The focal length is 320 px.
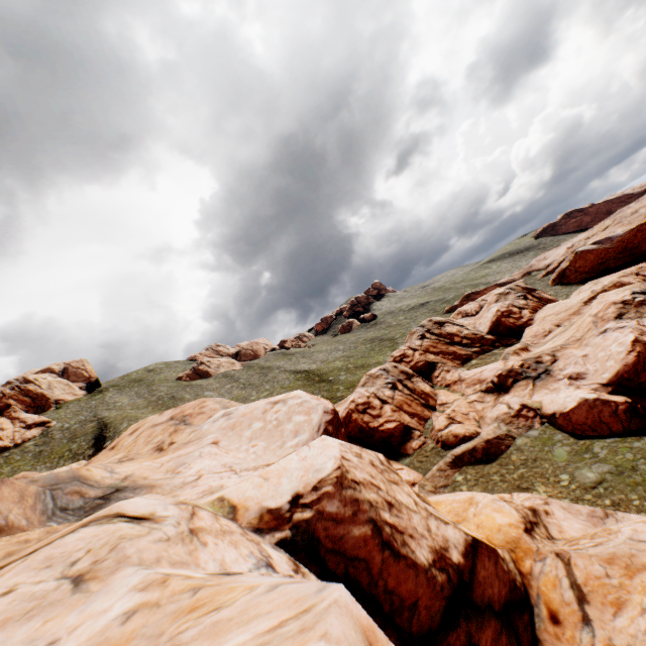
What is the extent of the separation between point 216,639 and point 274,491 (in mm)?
8427

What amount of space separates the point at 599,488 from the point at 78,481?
99.5 ft

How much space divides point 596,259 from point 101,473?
74466 mm

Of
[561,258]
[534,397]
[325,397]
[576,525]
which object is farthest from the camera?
[561,258]

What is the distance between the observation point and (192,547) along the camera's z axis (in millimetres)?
6871

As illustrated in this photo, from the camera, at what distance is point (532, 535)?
50.7 ft

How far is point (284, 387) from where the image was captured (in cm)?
6894

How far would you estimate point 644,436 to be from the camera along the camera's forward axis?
23.7m

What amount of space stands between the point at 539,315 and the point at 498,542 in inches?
1707

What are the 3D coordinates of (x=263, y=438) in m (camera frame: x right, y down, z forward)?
(-3.23, 6.32, 17.67)

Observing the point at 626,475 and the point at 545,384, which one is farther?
the point at 545,384

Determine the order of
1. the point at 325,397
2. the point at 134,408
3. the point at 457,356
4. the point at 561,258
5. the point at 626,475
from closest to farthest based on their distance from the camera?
the point at 626,475
the point at 457,356
the point at 325,397
the point at 561,258
the point at 134,408

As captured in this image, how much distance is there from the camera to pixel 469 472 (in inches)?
1105

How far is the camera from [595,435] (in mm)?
25734

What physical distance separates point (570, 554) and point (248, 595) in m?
17.0

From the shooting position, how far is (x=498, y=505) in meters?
17.0

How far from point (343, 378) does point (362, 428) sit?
26.7m

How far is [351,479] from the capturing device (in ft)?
35.7

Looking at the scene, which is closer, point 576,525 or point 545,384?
point 576,525

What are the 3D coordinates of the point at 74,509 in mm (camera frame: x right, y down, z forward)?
(-9340, 6991, 12125)

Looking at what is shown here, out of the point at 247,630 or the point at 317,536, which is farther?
the point at 317,536

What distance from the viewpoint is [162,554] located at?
6238 millimetres

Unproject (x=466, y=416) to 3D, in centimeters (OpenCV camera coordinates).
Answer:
(1557, 1011, 3497)
